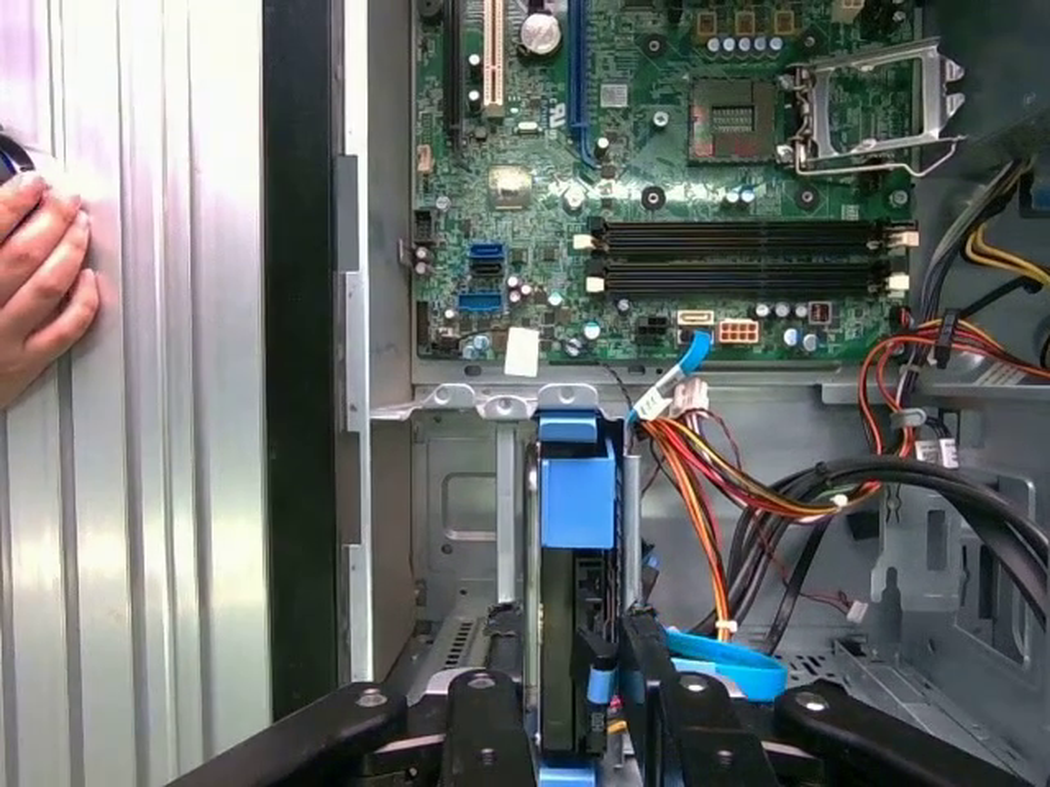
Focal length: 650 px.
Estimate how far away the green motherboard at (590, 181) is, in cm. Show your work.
True size ≈ 24.4 cm
Edge pixels: (415, 181), (909, 181)
Size in pixels = 909 - 415 = 494 px
Distance = focal length × true size / size in pixels = 650 × 24.4 / 494 = 32.1 cm
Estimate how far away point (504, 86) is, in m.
0.325
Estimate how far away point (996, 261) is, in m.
0.276
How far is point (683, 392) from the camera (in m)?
0.323
